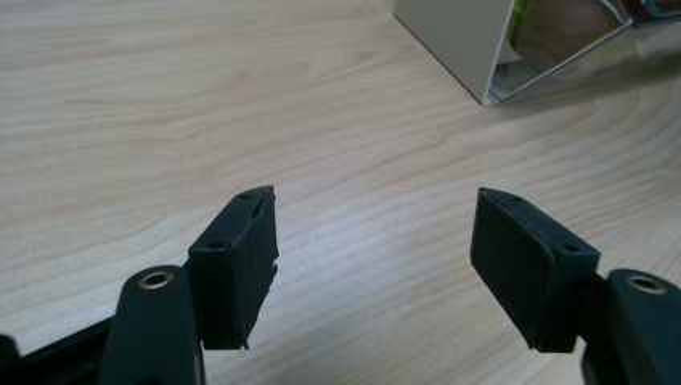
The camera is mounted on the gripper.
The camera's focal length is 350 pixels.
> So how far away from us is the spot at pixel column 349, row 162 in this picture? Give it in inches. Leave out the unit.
7.4
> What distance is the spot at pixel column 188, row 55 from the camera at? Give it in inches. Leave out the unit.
8.9
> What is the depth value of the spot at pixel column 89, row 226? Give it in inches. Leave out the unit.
5.8
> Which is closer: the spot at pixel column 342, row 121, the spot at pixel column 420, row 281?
spot at pixel column 420, row 281
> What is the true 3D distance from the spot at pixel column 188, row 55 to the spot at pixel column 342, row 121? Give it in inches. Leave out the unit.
4.5
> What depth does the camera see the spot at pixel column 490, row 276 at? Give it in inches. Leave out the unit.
3.6
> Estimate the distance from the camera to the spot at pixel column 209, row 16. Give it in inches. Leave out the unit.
10.1
